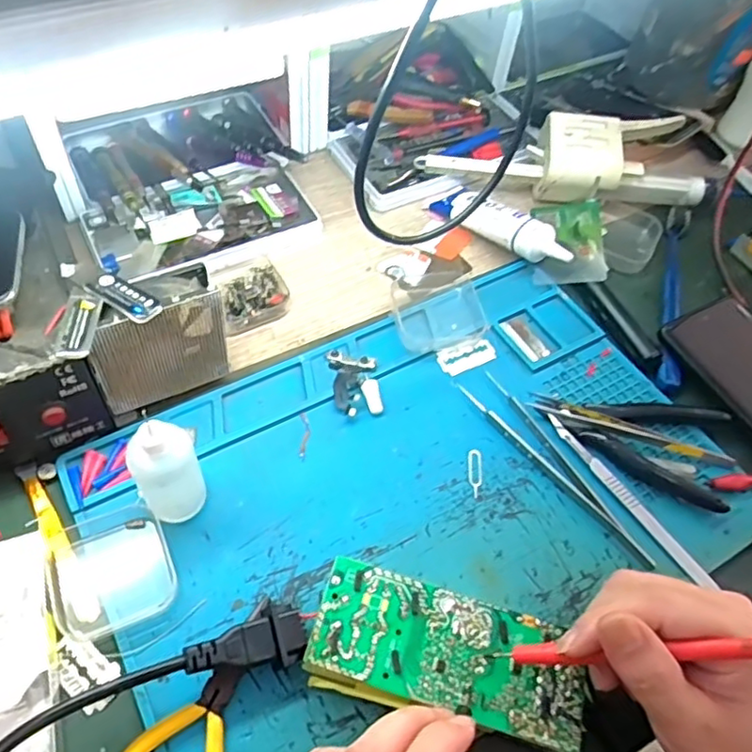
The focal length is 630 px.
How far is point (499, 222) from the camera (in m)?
0.494
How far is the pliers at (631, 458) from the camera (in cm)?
40.3
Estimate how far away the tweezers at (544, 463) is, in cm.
39.3
